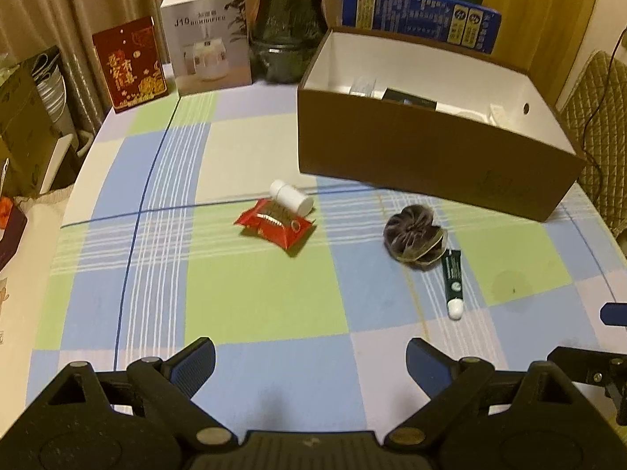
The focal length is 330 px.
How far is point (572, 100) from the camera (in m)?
0.663
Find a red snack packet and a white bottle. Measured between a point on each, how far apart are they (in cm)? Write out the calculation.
Red snack packet: at (274, 225), depth ≈ 32.2 cm
White bottle: at (291, 196), depth ≈ 34.5 cm
Difference in the image plane ≈ 3.7 cm
Depth difference = 34.5 − 32.2 = 2.3 cm
Straight-line distance = √(difference in the image plane² + depth difference²) = √(3.7² + 2.3²) = 4.4 cm
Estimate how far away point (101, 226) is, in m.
0.347
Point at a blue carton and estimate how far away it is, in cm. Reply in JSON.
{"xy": [424, 15], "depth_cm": 40.7}
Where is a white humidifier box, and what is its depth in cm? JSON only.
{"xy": [208, 38], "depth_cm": 41.9}
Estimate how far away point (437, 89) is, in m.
0.474
